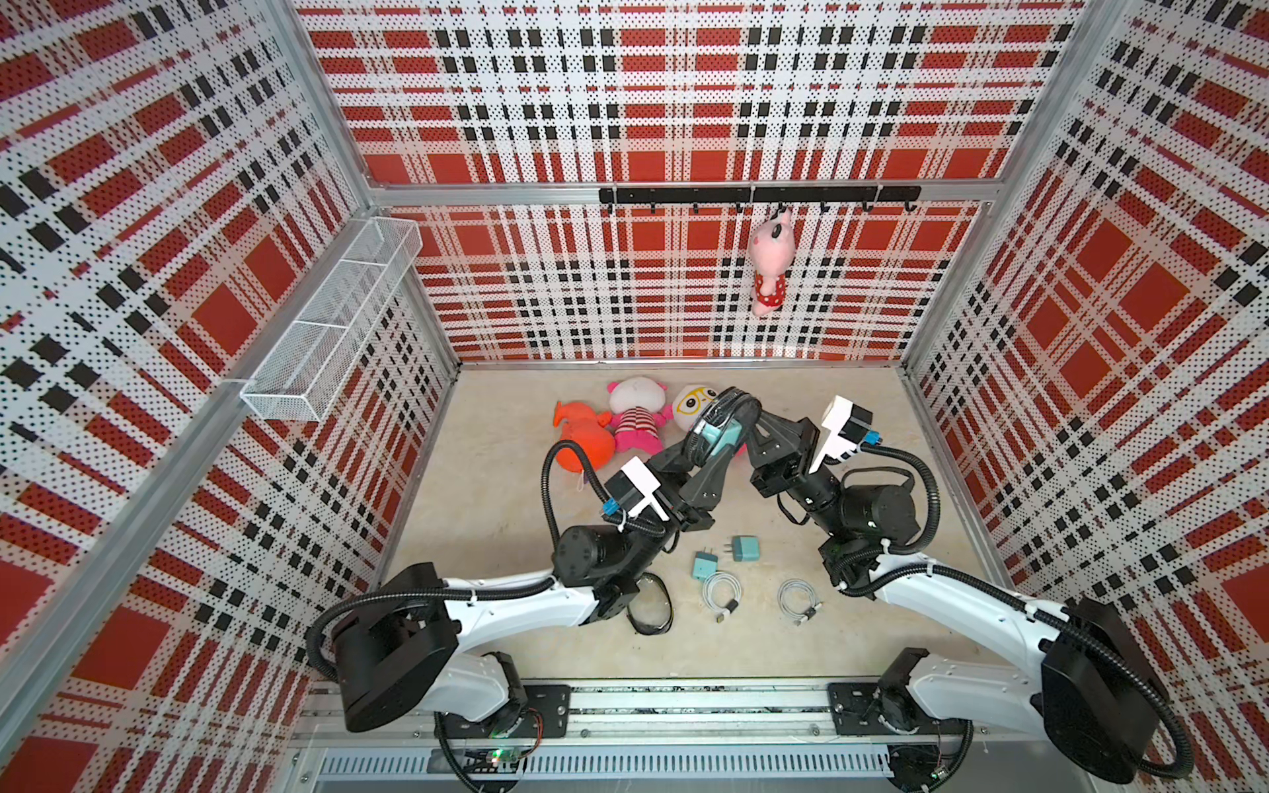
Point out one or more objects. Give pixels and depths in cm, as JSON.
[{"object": "black hook rail", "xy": [683, 194], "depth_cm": 90.3}, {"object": "white wire mesh basket", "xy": [350, 297], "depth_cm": 81.4}, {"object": "pink hanging plush toy", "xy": [772, 240], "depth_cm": 91.3}]
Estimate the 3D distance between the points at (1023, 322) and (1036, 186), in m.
0.239
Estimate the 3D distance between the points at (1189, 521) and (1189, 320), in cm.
25.6
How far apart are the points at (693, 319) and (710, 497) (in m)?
0.721
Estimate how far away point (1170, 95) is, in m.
0.635
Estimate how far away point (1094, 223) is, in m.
0.748
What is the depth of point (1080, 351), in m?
0.774
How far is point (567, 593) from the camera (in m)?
0.549
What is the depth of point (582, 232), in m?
1.001
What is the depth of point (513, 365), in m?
1.291
